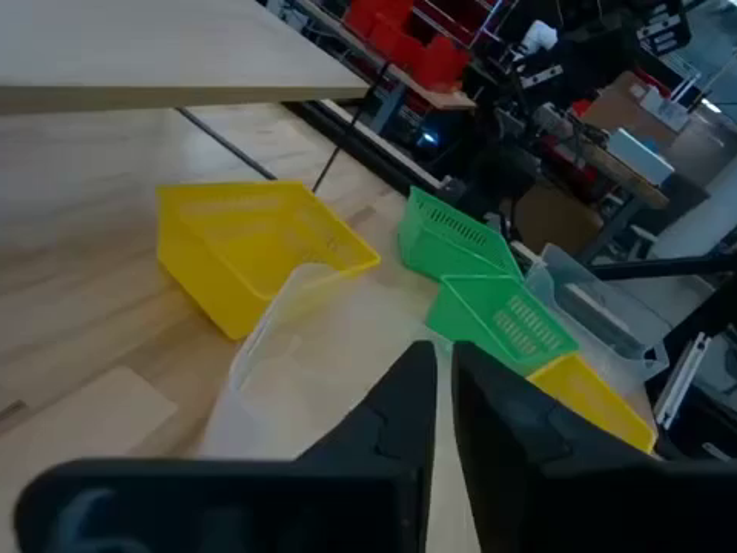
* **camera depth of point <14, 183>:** 36.0 cm
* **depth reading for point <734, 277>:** 65.1 cm
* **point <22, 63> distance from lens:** 19.5 cm
